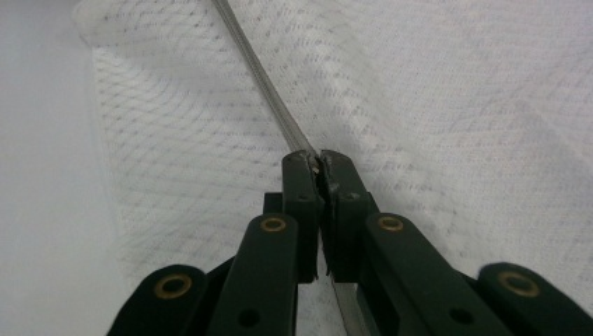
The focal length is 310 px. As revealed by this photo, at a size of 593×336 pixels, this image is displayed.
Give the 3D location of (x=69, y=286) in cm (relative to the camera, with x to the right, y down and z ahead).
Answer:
(-9.1, 4.7, 12.0)

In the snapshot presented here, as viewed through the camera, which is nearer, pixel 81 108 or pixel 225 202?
pixel 225 202

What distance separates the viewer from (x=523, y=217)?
108 millimetres

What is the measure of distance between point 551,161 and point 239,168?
0.117m

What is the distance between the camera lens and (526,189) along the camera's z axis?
111mm

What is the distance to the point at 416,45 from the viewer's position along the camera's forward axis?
0.450 feet

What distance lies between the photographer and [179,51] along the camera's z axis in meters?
0.147

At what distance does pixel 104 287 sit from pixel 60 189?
0.052 meters

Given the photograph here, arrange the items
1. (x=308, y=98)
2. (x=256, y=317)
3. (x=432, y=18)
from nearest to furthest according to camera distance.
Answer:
(x=256, y=317) < (x=308, y=98) < (x=432, y=18)

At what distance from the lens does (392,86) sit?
131 millimetres

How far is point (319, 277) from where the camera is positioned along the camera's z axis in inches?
3.57

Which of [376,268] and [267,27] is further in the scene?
[267,27]

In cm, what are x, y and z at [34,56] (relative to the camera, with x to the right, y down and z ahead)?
(-14.3, -6.1, 16.5)

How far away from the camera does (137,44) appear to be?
0.154 m

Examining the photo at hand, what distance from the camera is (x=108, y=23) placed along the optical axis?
15.7 centimetres

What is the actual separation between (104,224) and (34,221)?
0.034 metres

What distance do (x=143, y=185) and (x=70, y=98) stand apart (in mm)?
68

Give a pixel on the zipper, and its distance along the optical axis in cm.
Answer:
(262, 77), 12.5 cm
